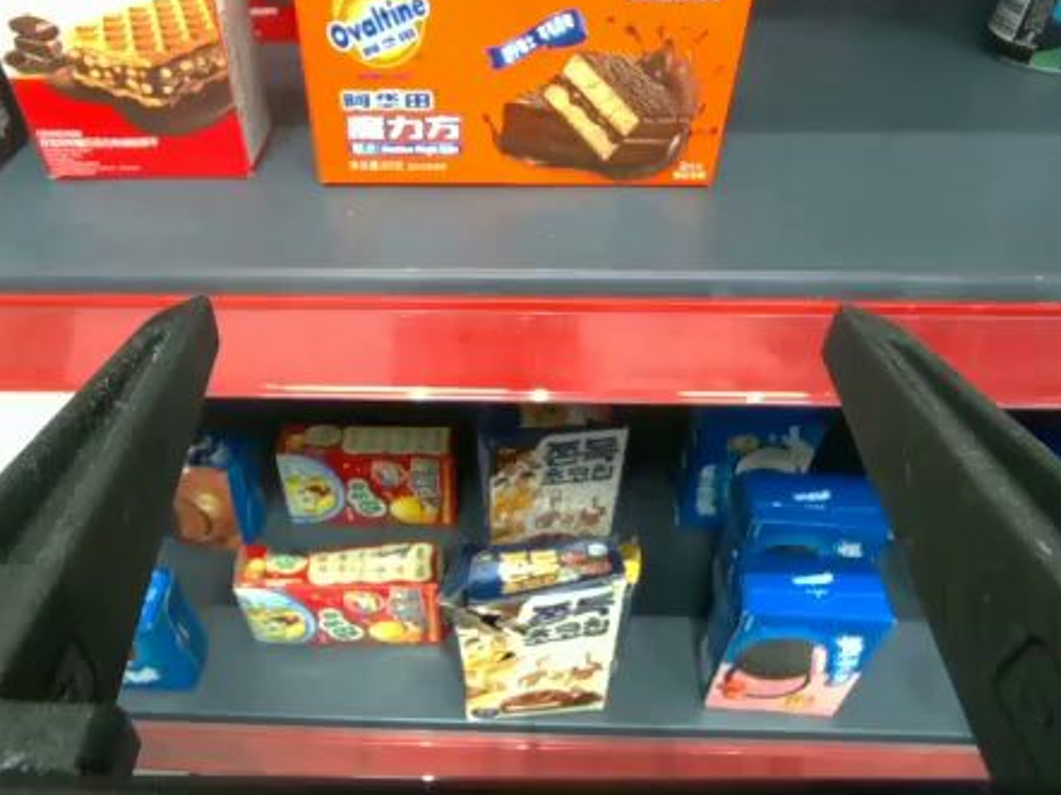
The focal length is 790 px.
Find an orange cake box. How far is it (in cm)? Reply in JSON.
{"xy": [524, 51], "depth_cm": 30.7}
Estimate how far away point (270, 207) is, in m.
0.339
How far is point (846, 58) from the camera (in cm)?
45.2
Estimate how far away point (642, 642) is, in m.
0.614
